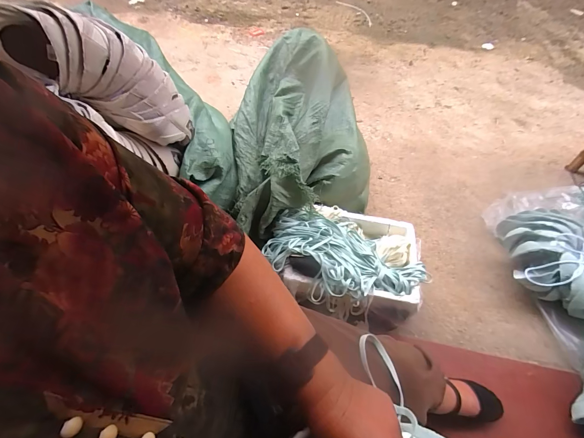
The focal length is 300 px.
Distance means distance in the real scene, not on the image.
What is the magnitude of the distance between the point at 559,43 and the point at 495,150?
138.2cm

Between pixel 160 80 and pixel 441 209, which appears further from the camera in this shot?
pixel 441 209

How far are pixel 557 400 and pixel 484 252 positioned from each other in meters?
0.44

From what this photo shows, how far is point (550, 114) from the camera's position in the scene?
1.57 meters

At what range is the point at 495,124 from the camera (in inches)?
59.18

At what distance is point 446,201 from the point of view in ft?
3.80

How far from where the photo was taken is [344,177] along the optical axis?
2.854 feet

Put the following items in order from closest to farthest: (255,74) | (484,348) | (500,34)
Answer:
(484,348) < (255,74) < (500,34)

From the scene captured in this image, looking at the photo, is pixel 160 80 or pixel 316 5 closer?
pixel 160 80

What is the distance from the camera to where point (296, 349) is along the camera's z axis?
307 mm

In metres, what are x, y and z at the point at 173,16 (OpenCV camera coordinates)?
(-0.882, -1.503, 2.199)

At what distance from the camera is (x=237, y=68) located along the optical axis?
5.803ft

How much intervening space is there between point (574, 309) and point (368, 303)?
1.988ft

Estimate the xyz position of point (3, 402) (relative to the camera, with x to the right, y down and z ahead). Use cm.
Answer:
(-14.6, 9.3, 15.0)

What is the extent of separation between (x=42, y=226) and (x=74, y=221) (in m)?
0.02

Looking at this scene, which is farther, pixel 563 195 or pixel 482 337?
pixel 563 195

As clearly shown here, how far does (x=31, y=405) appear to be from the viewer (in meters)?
0.16

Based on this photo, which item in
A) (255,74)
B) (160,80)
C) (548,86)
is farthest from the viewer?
(548,86)

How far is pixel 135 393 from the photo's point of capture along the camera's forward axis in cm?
18.6

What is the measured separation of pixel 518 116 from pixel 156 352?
1959mm

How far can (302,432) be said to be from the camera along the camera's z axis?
37.2cm

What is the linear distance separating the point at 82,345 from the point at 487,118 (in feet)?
6.11

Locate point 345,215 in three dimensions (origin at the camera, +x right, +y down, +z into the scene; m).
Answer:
(0.160, -0.010, 0.879)
